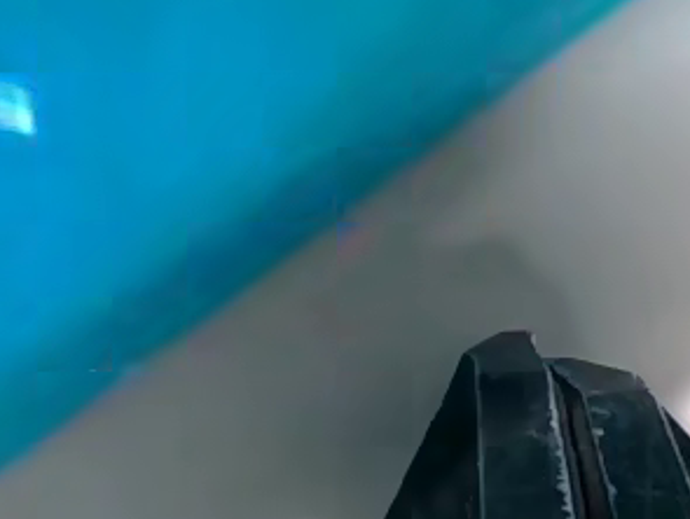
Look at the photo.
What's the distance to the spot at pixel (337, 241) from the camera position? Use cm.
10.2
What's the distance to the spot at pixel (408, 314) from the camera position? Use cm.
10.1
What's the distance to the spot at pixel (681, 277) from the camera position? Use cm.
10.5
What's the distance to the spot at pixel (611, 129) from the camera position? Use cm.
10.6
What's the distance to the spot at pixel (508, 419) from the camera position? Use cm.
7.2
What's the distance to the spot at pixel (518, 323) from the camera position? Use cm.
9.9
